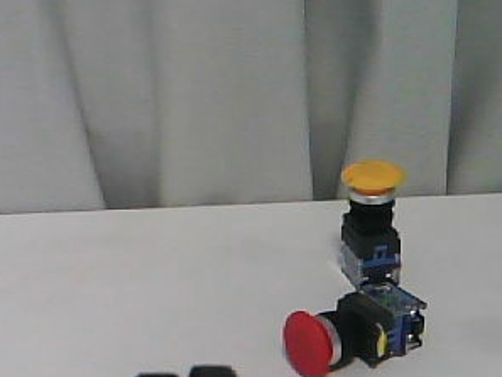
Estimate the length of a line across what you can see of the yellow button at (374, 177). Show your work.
Physical size ≈ 3.9 cm
Edge pixels: (342, 177), (404, 177)
Size in pixels = 404 − 342 = 62 px
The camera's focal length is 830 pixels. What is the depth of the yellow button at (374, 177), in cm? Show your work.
Depth = focal length × physical size / size in pixels = 830 × 3.9 / 62 = 52.2 cm
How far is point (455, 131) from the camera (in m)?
0.664
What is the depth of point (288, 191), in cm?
68.1
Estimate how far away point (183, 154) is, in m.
0.664
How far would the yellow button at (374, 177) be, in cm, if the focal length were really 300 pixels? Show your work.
Depth = focal length × physical size / size in pixels = 300 × 3.9 / 62 = 18.9 cm
